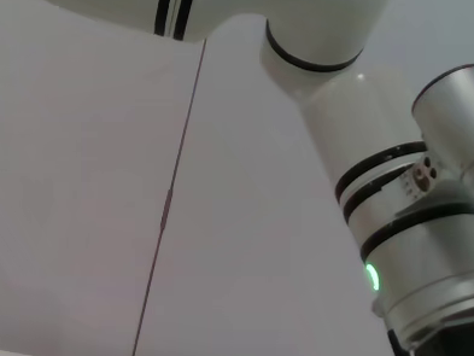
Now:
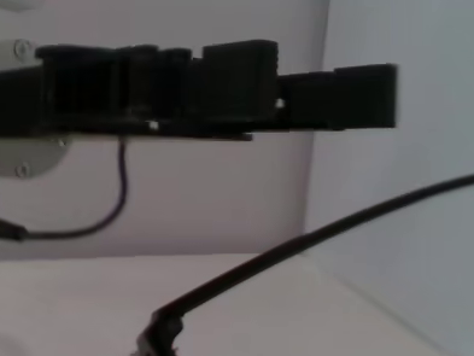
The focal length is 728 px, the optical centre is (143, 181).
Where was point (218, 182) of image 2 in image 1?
[378, 341]
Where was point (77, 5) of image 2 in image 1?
[271, 150]
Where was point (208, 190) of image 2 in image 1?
[366, 346]
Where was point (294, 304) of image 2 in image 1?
out of view
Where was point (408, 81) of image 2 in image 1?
out of view
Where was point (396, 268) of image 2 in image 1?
out of view
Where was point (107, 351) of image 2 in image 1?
out of view
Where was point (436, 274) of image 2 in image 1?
out of view
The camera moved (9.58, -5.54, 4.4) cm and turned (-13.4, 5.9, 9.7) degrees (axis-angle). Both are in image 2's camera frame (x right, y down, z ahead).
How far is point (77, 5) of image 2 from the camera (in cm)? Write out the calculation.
Match in image 1: (271, 150)
Lens distortion: small
With the camera's turn undone = (271, 150) rotated by (13.4, -5.9, -9.7) degrees = (177, -39)
Shift in x = 177 − 77 = 100 px
Pixels from centre = 177 − 143 = 34 px
Depth = (focal length × move right − pixels from centre × move ahead) ÷ shift = (728 × 9.58 − 34 × 4.4) ÷ 100 = (6974.24 − 149.6) ÷ 100 = 6824.64 ÷ 100 = 68.2 cm
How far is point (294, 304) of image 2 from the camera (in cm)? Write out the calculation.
Match in image 1: out of view, so can't triangulate
Depth by eye ≈ 67.5 cm
